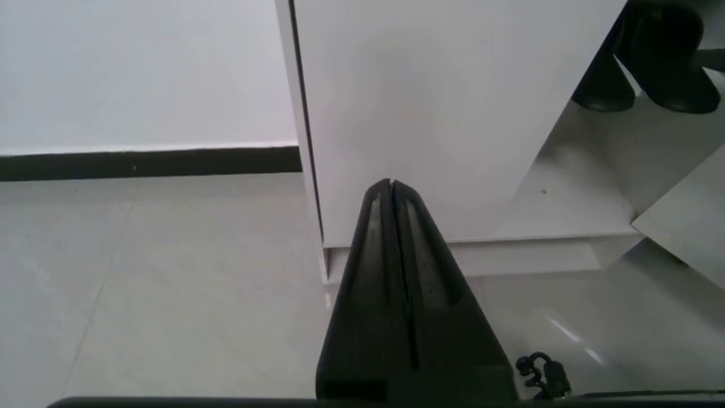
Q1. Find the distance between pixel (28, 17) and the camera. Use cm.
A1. About 56.1 centimetres

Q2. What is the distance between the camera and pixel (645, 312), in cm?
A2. About 68.1 centimetres

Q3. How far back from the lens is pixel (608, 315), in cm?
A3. About 67.7 centimetres

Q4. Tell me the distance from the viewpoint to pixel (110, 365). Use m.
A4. About 0.608 metres

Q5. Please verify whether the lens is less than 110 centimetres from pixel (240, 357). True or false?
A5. True

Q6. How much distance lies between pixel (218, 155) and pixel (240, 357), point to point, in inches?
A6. About 16.2 inches

